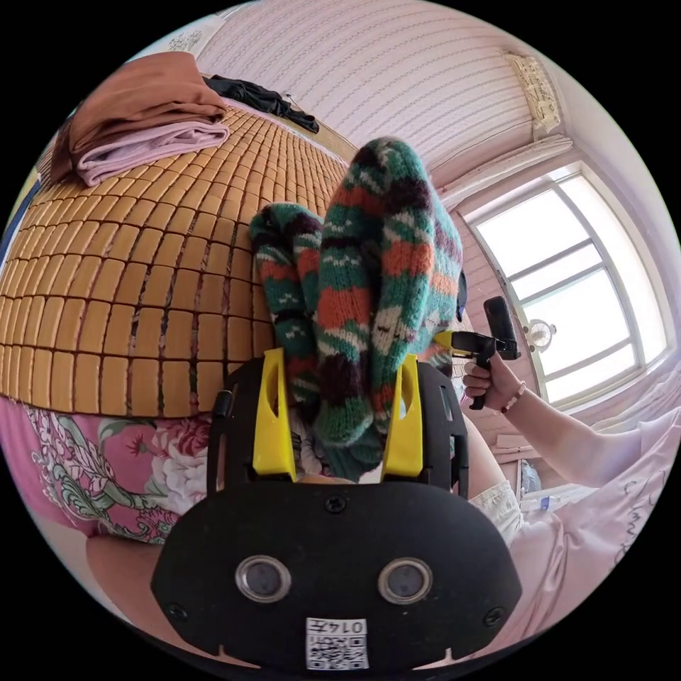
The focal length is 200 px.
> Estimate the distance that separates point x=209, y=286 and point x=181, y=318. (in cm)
4.3 cm.
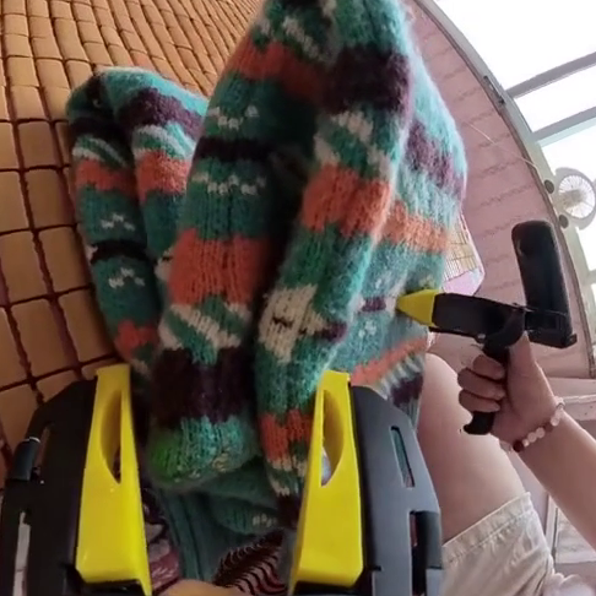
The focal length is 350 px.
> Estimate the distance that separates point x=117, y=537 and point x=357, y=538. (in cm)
5.2 cm.
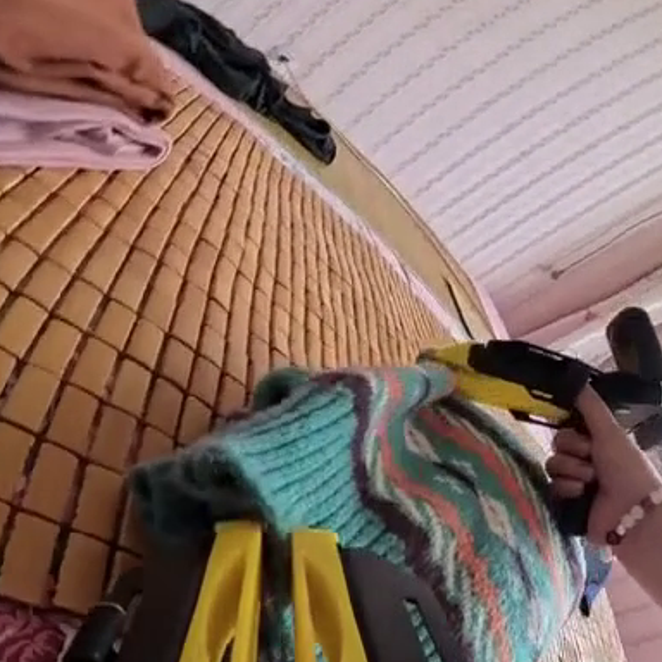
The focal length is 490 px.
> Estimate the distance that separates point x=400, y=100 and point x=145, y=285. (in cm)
195.2 cm.
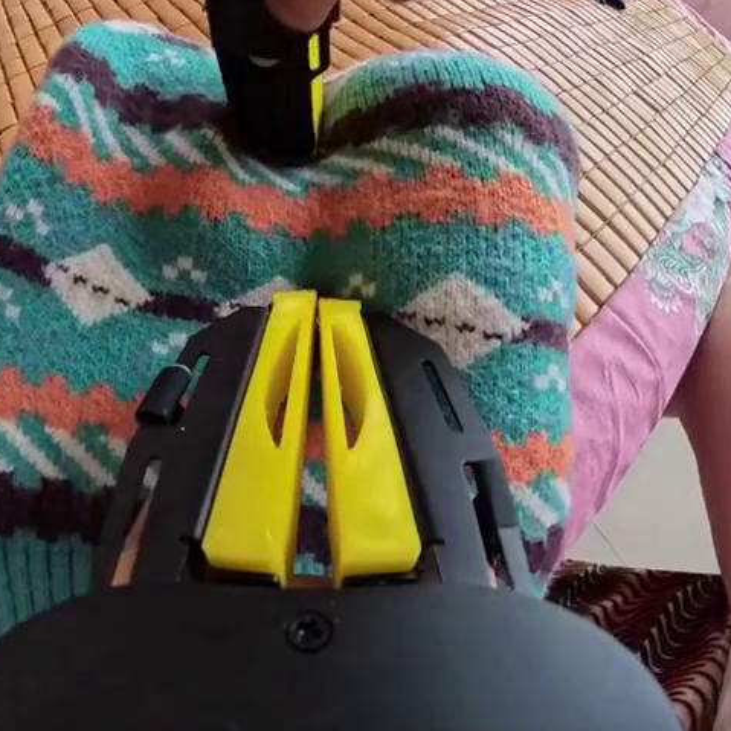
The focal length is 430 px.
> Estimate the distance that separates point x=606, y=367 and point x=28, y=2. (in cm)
78.2 cm.
